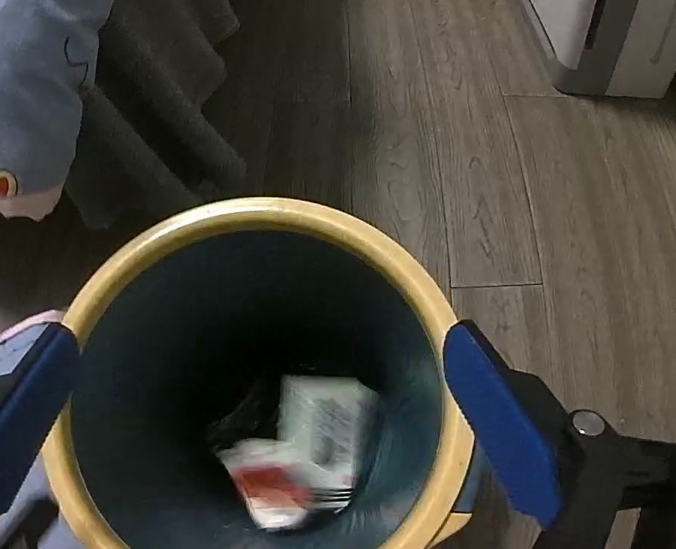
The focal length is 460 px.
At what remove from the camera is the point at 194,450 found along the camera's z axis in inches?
15.25

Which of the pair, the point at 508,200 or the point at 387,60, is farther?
the point at 387,60

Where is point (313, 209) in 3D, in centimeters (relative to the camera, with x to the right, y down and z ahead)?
(-1.5, -4.0, 28.3)

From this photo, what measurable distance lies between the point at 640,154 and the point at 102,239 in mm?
811

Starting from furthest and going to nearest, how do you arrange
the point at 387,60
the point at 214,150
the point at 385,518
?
1. the point at 387,60
2. the point at 214,150
3. the point at 385,518

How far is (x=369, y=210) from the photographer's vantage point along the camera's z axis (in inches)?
22.99

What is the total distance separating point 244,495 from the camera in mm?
376

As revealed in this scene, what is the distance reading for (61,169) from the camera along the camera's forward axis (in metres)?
0.244

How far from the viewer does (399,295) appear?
0.275 m

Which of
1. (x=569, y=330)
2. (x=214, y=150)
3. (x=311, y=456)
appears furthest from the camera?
(x=569, y=330)

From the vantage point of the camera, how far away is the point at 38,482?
24.5 cm

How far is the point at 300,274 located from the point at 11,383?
0.256 meters

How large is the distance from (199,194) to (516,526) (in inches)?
19.78

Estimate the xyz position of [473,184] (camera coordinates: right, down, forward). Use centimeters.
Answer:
(18.2, -11.3, 58.6)

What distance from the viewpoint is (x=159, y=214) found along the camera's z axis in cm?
46.6

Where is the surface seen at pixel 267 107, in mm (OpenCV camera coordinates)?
(-104, -253, 667)

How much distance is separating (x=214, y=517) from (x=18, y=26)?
0.384 meters

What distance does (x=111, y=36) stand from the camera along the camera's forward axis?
298 mm

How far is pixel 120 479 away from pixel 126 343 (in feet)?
0.329

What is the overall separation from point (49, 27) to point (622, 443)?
0.298 meters

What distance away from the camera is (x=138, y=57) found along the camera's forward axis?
1.086 feet

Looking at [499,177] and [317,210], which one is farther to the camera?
[499,177]

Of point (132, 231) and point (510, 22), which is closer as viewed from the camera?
point (132, 231)
